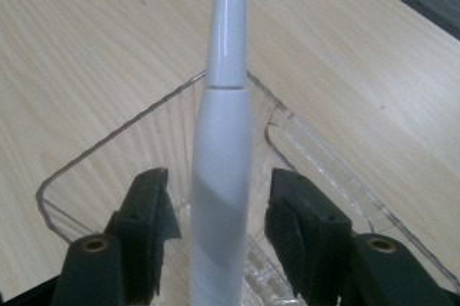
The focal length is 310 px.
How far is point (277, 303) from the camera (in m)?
0.189
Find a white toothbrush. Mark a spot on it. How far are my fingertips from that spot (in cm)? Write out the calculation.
Where the fingertips would meet: at (214, 189), depth ≈ 11.2 cm
White toothbrush: at (222, 135), depth ≈ 8.8 cm
Ahead = object depth − fingertip depth = 8.8 − 11.2 = -2.4 cm
Right of the fingertips ≈ 0.0 cm
Down from the fingertips ≈ -1.7 cm
Straight-line distance = √(ahead² + right² + down²) = √((-2.4)² + 0.0² + (-1.7)²) = 2.9 cm
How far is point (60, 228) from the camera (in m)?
0.211
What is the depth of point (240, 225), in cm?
9.8
